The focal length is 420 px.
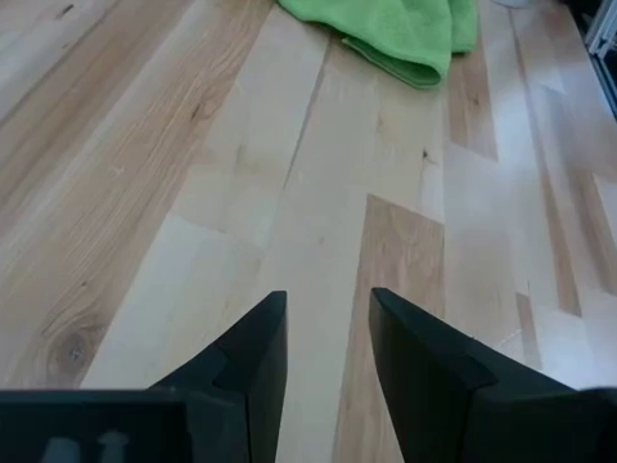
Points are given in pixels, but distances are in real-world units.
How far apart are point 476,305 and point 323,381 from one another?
0.094 meters

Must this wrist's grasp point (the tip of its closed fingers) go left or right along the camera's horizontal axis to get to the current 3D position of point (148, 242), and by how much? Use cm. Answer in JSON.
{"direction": "left", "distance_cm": 6.7}

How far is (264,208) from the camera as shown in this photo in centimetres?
19.0

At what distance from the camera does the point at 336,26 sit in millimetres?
281

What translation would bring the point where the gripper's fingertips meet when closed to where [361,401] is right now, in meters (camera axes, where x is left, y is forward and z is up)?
(-0.016, 0.049, -0.045)

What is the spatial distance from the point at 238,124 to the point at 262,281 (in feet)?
0.288

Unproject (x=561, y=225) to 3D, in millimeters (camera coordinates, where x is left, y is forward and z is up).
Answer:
(-160, 271, 4)

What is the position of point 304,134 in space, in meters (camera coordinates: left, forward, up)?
(0.003, 0.226, 0.053)

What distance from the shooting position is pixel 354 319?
177mm

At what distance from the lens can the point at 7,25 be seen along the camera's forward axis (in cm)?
19.0

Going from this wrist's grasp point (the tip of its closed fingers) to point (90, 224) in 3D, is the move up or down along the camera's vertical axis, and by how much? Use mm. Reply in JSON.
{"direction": "up", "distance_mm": 23}

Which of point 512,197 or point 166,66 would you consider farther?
point 512,197

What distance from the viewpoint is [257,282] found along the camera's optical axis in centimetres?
16.8

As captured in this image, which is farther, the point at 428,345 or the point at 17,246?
the point at 17,246

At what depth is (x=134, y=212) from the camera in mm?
164

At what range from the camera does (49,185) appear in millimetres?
156

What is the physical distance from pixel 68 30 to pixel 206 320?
0.166 meters

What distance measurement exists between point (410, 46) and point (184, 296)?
235mm

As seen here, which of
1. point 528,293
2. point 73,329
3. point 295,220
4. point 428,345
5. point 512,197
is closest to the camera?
point 428,345

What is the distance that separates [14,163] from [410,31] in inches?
10.45

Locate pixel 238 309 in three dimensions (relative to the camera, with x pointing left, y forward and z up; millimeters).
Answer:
(27, 159, -30)

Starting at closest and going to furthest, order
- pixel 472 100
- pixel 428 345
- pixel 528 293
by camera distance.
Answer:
1. pixel 428 345
2. pixel 528 293
3. pixel 472 100

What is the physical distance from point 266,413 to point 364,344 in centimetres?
10.8

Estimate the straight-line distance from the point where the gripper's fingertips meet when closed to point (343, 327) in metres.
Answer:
0.067

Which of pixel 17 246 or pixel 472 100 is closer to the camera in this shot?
pixel 17 246

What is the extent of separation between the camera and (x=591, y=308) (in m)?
0.239

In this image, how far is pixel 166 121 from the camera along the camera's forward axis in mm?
195
